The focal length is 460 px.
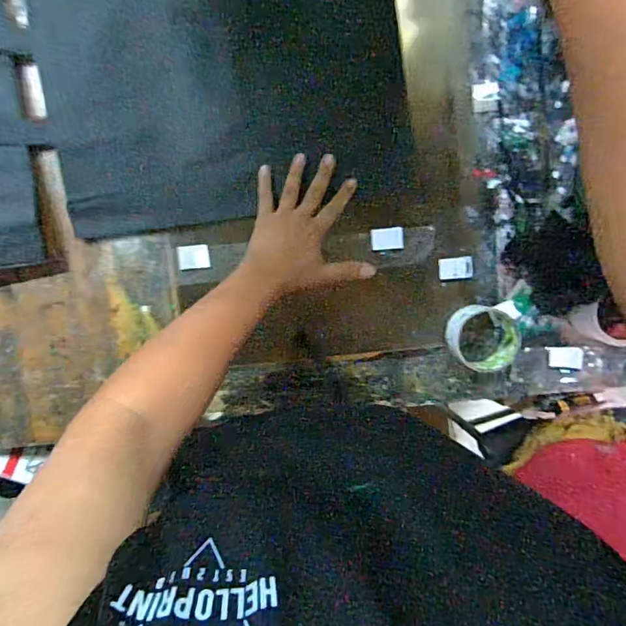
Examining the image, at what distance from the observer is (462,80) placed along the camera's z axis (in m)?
0.587

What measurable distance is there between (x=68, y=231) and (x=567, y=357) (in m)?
0.693

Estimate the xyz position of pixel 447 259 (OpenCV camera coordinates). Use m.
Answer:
(0.180, -0.072, 0.619)

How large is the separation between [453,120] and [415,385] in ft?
1.165

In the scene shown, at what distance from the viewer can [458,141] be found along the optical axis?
60.4 centimetres

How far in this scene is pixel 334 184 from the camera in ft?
1.952

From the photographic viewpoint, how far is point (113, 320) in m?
0.622

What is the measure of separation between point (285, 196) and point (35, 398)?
0.437 m

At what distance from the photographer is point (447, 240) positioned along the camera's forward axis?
24.28 inches

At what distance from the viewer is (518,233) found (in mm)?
610

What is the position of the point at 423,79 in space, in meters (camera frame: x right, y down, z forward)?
(0.140, -0.296, 0.584)

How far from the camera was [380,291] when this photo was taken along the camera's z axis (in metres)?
0.632

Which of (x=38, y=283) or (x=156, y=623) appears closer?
(x=156, y=623)

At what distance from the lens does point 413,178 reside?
0.610m

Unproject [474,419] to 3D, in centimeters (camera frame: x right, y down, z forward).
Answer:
(33.6, 22.2, 95.7)

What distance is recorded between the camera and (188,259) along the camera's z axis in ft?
1.991

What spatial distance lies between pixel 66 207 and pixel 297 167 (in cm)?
30.3

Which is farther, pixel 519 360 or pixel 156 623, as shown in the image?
pixel 519 360

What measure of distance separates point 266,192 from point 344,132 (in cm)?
13.0

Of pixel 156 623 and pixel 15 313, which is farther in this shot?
pixel 15 313

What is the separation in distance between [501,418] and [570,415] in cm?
12.6
